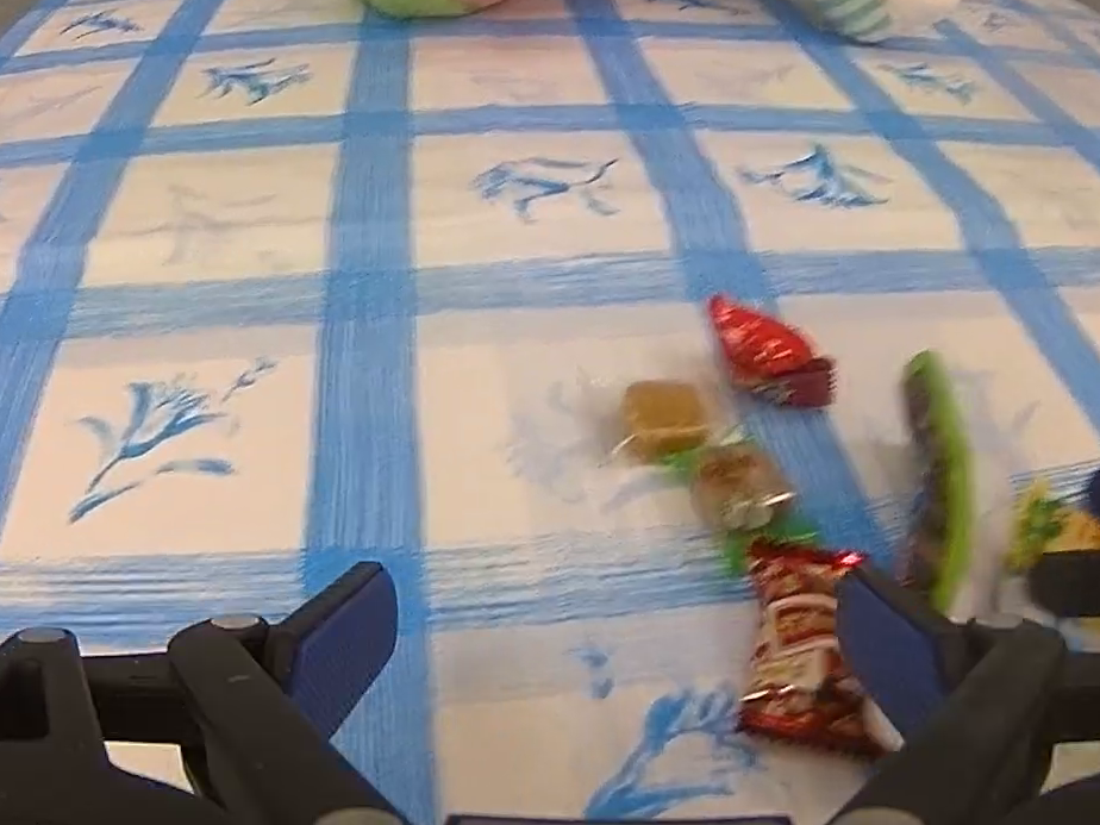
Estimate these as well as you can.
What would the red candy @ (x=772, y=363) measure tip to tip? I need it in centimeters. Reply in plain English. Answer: 3.5 centimetres end to end.
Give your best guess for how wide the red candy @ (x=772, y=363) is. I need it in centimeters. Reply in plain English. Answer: roughly 2.1 centimetres
